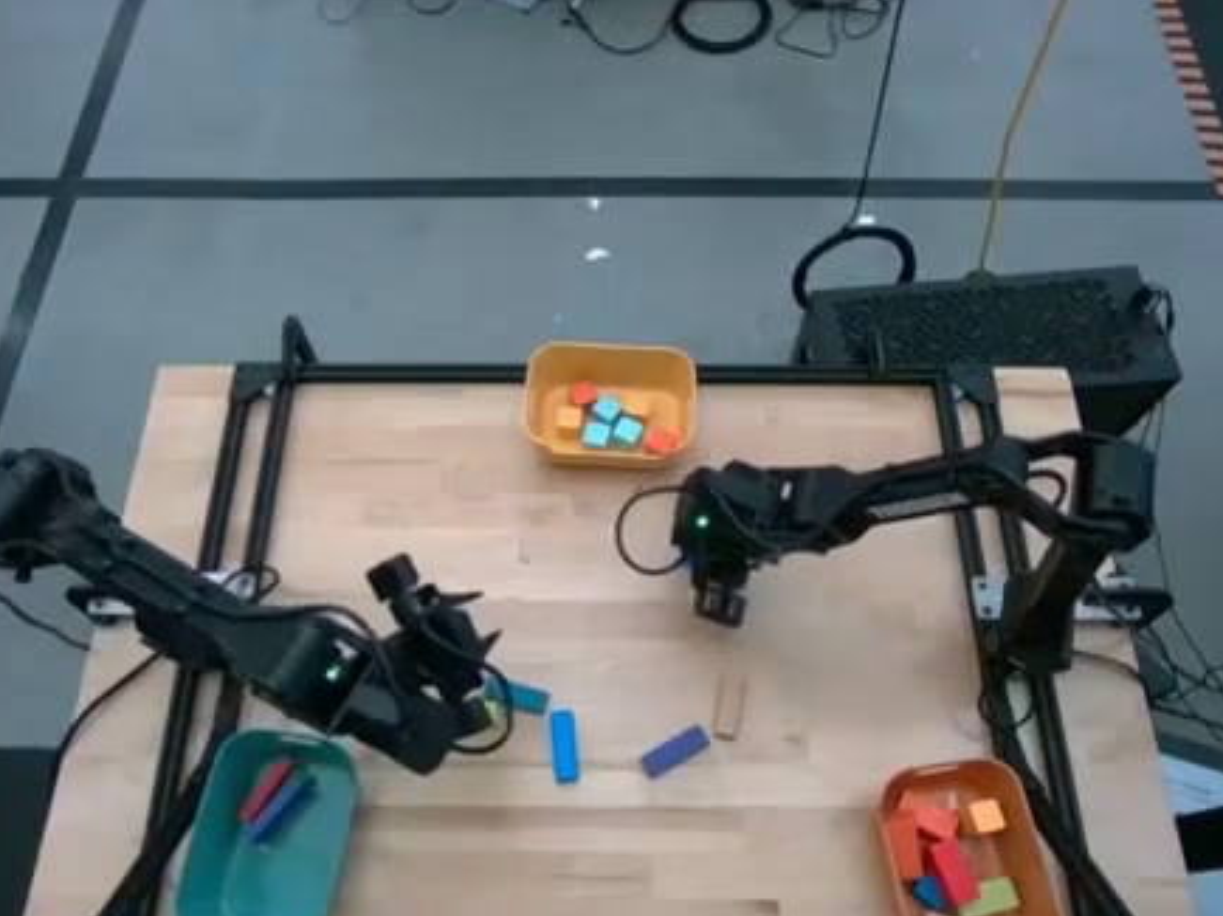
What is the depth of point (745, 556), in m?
0.952
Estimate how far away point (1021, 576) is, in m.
0.913
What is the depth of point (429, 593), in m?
0.845
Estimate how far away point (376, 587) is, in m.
0.840
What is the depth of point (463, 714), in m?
0.821
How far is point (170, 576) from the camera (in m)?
0.675
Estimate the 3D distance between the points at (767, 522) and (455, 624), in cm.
31.6
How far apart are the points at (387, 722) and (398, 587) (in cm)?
16.2
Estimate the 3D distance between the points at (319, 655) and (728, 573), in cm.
46.8
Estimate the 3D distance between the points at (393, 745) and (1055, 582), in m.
0.600
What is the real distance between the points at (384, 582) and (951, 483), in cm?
50.2
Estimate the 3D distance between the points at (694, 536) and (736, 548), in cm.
4.7
